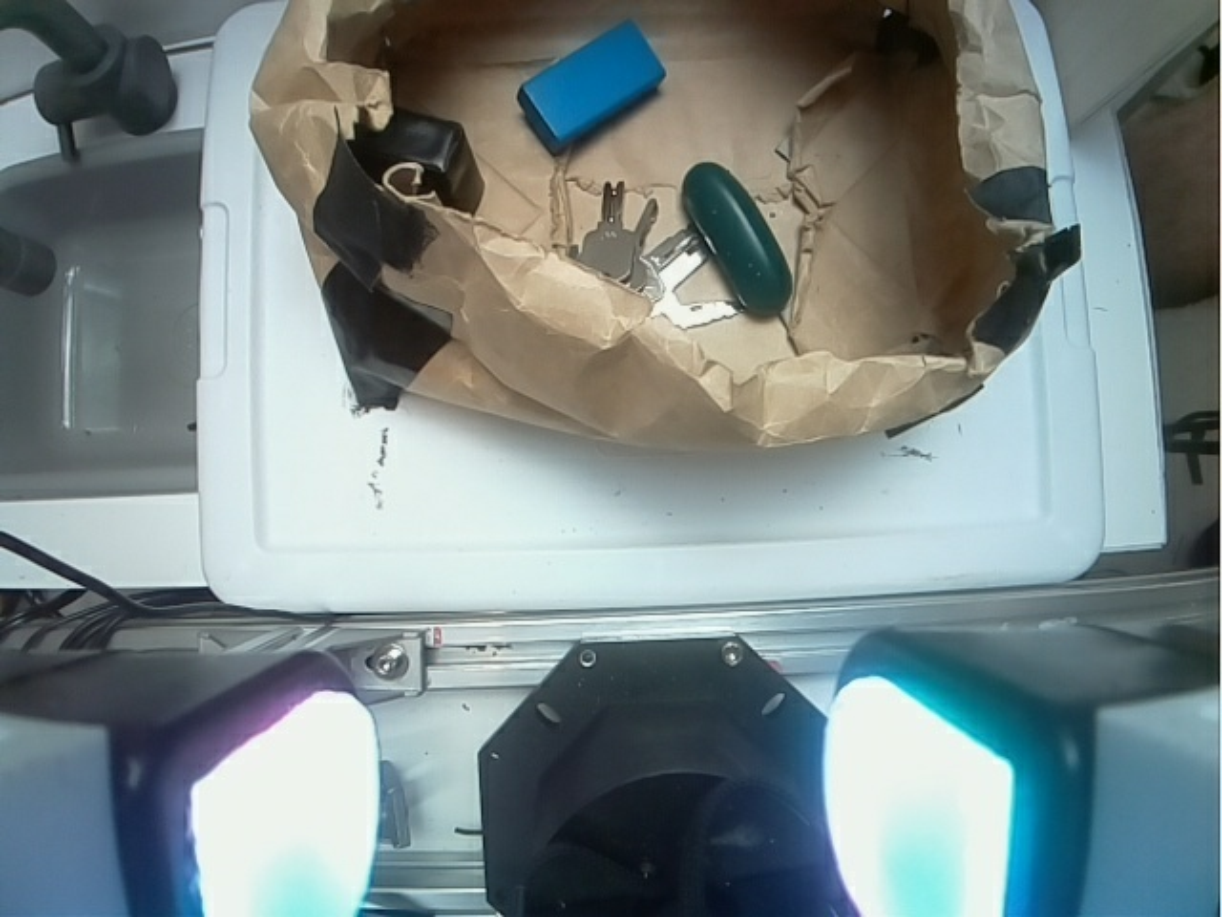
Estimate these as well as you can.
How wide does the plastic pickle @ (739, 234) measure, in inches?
Approximately 1 in.
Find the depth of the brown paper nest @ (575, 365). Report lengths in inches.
7 in, roughly.
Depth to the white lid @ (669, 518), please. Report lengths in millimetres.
Looks like 280 mm.
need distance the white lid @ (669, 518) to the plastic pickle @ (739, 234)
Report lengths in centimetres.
Straight line: 13 cm.
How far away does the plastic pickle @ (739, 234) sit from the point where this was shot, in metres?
0.27 m.
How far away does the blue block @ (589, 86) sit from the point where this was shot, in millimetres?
Roughly 270 mm.
